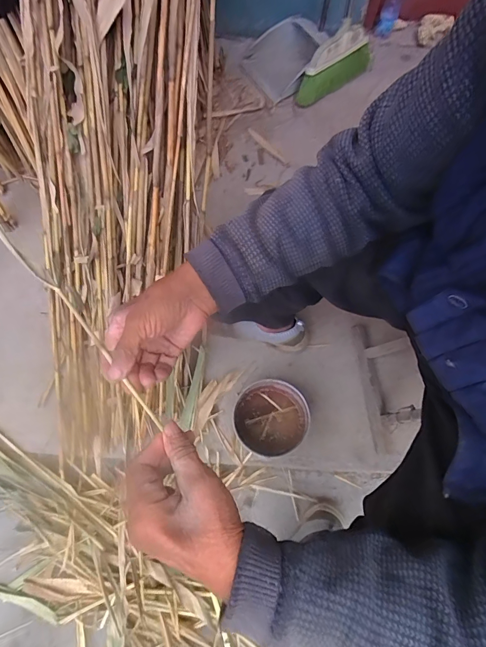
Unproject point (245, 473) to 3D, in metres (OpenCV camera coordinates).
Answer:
(0.007, 0.342, 0.830)

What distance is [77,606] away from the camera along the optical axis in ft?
2.306

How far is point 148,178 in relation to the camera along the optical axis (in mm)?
601

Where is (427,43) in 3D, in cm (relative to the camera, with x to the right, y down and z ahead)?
(69.0, -104.9, 136.2)

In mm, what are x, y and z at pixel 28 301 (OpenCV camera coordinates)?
(-576, -60, 978)

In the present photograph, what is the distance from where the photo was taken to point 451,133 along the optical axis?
28.2cm

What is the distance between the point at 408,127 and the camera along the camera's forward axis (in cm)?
30.6

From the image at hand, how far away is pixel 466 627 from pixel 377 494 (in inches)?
8.50

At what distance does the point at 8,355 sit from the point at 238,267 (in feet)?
2.677

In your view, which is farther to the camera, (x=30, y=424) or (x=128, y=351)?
(x=30, y=424)

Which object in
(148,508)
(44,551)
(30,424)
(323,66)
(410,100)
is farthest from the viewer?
(323,66)

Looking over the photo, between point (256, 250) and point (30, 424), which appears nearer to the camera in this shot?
point (256, 250)

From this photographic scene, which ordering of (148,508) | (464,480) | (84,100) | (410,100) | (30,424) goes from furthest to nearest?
(30,424) > (84,100) > (464,480) > (410,100) > (148,508)

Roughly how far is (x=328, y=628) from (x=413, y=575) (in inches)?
3.01

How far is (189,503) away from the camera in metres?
0.276

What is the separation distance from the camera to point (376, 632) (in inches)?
9.91

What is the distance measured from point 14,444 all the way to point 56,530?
0.206 meters

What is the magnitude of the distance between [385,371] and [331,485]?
0.952ft

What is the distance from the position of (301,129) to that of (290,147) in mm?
92

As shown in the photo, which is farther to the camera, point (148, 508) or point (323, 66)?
point (323, 66)

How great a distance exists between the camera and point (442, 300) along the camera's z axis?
0.310 metres

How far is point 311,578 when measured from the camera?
265 millimetres

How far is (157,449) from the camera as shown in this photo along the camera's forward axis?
12.07 inches
